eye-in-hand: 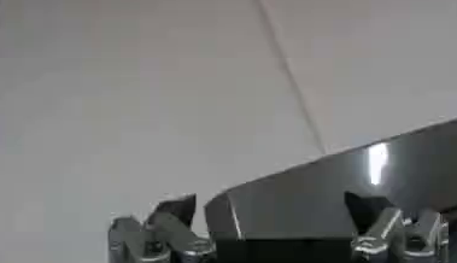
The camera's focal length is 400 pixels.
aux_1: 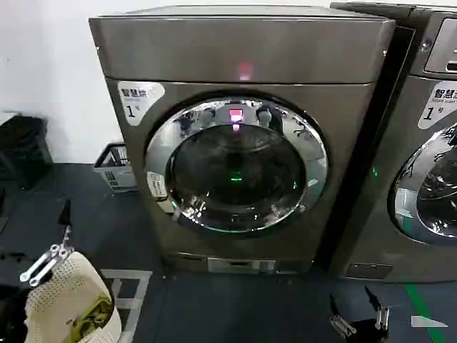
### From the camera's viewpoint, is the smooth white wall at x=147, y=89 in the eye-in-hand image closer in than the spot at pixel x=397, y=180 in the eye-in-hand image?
no

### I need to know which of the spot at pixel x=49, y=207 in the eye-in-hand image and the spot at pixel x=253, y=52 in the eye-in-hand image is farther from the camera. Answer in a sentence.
Of the two, the spot at pixel x=49, y=207 in the eye-in-hand image and the spot at pixel x=253, y=52 in the eye-in-hand image, the farther is the spot at pixel x=253, y=52 in the eye-in-hand image.

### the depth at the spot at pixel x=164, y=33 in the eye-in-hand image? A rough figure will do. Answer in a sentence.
The spot at pixel x=164, y=33 in the eye-in-hand image is at a depth of 1.8 m.

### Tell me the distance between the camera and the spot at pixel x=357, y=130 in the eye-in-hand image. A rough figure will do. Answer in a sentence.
The spot at pixel x=357, y=130 in the eye-in-hand image appears at a camera distance of 1.4 m.

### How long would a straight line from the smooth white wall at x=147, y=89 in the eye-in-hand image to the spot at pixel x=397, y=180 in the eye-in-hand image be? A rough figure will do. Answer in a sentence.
The real-world distance between the smooth white wall at x=147, y=89 in the eye-in-hand image and the spot at pixel x=397, y=180 in the eye-in-hand image is approximately 1.2 m.

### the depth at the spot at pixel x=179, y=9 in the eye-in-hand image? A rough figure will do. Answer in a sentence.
The distance from the camera to the spot at pixel x=179, y=9 in the eye-in-hand image comes out to 1.9 m.

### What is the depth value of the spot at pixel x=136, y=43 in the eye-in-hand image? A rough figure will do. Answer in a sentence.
The spot at pixel x=136, y=43 in the eye-in-hand image is at a depth of 1.8 m.

